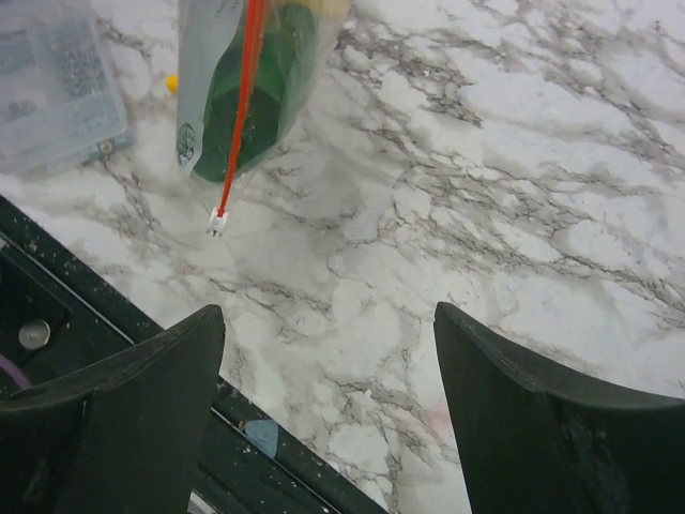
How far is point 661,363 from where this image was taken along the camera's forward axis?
1.320 feet

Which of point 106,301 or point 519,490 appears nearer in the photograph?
point 519,490

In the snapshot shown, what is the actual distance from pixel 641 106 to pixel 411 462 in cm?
46.1

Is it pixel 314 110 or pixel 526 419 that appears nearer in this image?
pixel 526 419

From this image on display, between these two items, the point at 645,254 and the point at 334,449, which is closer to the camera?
the point at 334,449

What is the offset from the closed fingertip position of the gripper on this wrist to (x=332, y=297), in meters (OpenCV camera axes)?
(-0.007, 0.018, 0.272)

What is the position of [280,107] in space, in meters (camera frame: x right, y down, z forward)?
(-0.036, -0.084, 0.232)

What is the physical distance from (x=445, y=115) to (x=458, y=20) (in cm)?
13.1

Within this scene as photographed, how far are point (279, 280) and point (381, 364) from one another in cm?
13.1

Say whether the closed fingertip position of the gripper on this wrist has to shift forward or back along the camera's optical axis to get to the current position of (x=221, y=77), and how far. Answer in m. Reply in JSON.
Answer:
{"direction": "forward", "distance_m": 0.072}

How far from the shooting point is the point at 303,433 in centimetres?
39.0

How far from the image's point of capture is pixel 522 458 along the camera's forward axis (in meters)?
0.077

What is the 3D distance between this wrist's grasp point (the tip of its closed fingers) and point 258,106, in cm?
13.4

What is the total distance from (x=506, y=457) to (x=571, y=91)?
508 millimetres

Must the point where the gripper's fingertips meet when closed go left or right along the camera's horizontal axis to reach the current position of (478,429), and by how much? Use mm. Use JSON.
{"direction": "right", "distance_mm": 39}

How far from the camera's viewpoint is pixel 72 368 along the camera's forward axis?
405 mm

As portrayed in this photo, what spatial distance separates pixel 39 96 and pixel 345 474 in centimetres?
49.8

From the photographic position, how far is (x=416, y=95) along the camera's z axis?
476 mm

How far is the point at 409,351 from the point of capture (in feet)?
1.337

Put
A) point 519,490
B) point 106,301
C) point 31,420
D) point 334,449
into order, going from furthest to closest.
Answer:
point 106,301, point 334,449, point 519,490, point 31,420

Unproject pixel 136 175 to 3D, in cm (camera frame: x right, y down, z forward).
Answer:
(-22.8, -9.2, 45.5)

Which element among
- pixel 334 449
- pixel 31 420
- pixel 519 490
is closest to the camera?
pixel 31 420

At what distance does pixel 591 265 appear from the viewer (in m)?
0.427

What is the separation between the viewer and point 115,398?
0.258 feet

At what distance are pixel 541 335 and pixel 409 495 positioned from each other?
0.195m

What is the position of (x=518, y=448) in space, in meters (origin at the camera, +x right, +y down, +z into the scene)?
(0.032, 0.035, 0.078)

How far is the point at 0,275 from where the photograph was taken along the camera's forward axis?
0.423 meters
